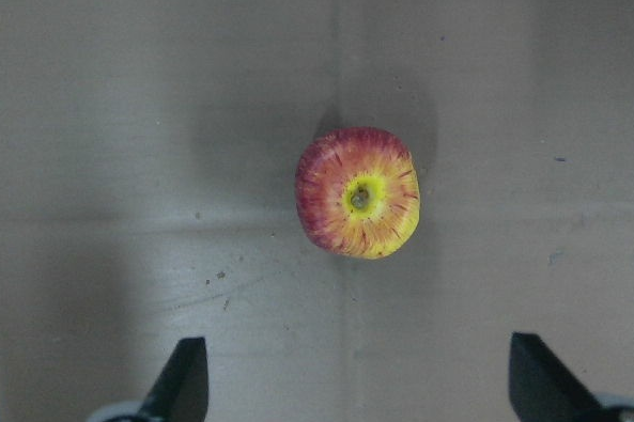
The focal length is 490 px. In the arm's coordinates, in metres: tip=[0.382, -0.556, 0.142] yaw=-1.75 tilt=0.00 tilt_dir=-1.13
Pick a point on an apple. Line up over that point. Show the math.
Apple: at (357, 192)
Going straight down, the gripper lands at: (338, 242)
Offset right in the image ≈ 0.007 m
Offset up in the image ≈ 0.039 m
Image right, in the arm's axes = (cos(yaw), sin(yaw)) = (cos(-1.75), sin(-1.75)) = (-0.178, -0.984)
Image up, in the arm's axes = (-sin(yaw), cos(yaw)) = (0.984, -0.178)
Move = offset right · image right + offset up · image up = 0.007 · (-0.178, -0.984) + 0.039 · (0.984, -0.178) = (0.037, -0.014) m
New position = tip + move = (0.382, -0.556) + (0.037, -0.014) = (0.419, -0.570) m
Length of the move = √(0.037² + (-0.014)²) = 0.040 m
Lined up to begin with (within 0.02 m)? 0.040 ≥ 0.02, so no
